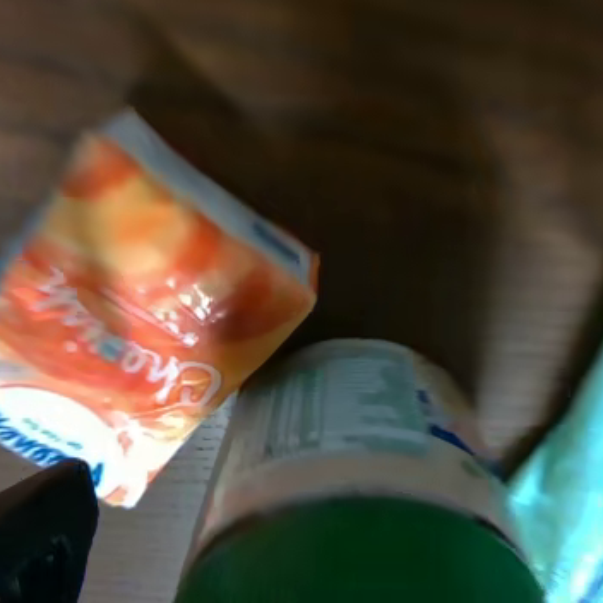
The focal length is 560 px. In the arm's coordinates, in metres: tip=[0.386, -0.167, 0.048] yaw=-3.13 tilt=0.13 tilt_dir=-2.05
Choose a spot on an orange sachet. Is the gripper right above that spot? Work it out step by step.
Orange sachet: pixel (120, 304)
Spot straight below the gripper: (349, 492)
Offset right in the picture ≈ -0.044 m
Offset up in the picture ≈ 0.026 m
Picture right, in the arm's axes = (cos(yaw), sin(yaw)) = (cos(-3.13), sin(-3.13)) = (-1.000, -0.012)
Picture up, in the arm's axes = (-sin(yaw), cos(yaw)) = (0.012, -1.000)
Move = offset right · picture right + offset up · picture up = -0.044 · (-1.000, -0.012) + 0.026 · (0.012, -1.000) = (0.044, -0.025) m
Goal = tip + move = (0.386, -0.167) + (0.044, -0.025) = (0.430, -0.192) m
Length of the move = √(0.044² + (-0.025)²) = 0.051 m
Lined up (within 0.02 m)? 0.051 ≥ 0.02, so no
